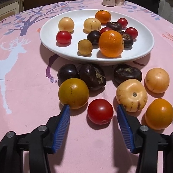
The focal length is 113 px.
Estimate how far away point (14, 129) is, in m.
0.110
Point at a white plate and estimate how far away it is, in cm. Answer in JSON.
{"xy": [50, 38], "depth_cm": 22.2}
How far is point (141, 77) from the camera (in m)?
0.157
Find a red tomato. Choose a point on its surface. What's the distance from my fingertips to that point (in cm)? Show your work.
Where the fingertips would meet: pixel (92, 108), depth: about 13.1 cm
Red tomato: pixel (100, 111), depth: about 11.6 cm
Forward = object depth - fingertip depth = 11.6 - 13.1 = -1.5 cm
Right of the fingertips: about 0.8 cm
Down from the fingertips: about 0.0 cm
Distance = sqrt(forward^2 + right^2 + down^2) = sqrt((-1.5)^2 + 0.8^2 + 0.0^2) = 1.7 cm
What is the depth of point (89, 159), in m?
0.100
